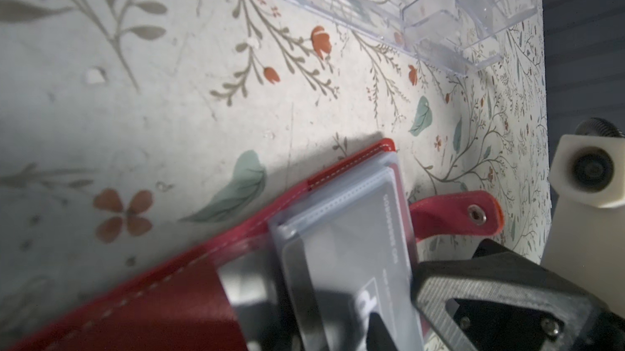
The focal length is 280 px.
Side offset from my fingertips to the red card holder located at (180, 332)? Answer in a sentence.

The left/right displacement of the red card holder located at (180, 332) relative to the tool tip is 0.037 metres left.

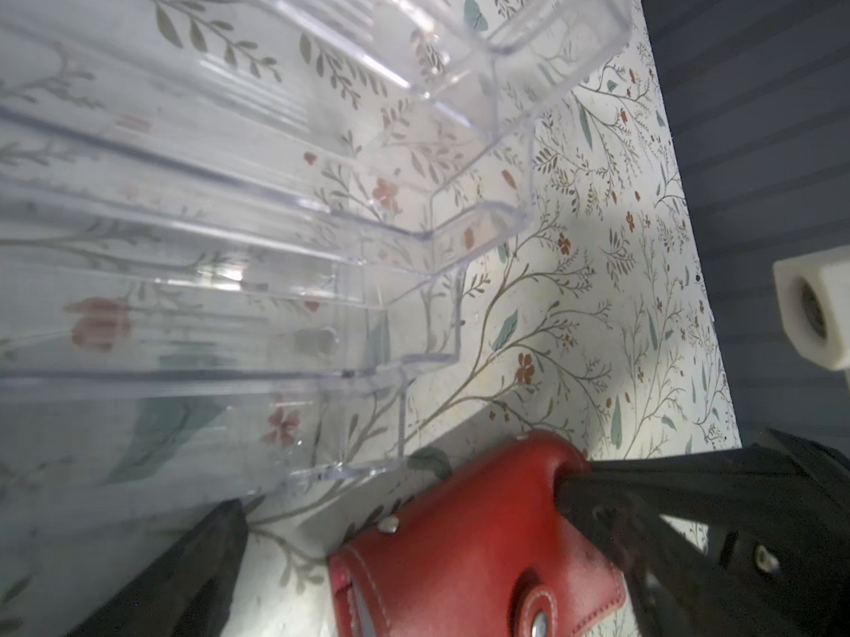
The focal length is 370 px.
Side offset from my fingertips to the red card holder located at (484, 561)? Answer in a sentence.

The left/right displacement of the red card holder located at (484, 561) relative to the tool tip is 0.018 metres right.

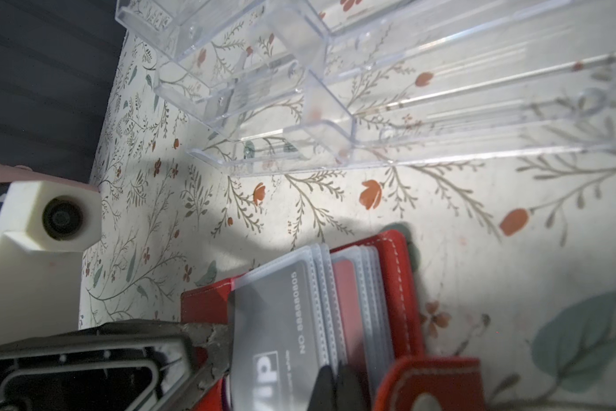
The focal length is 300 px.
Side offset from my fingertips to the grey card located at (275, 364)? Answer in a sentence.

The left/right displacement of the grey card located at (275, 364) relative to the tool tip is 0.024 metres left.

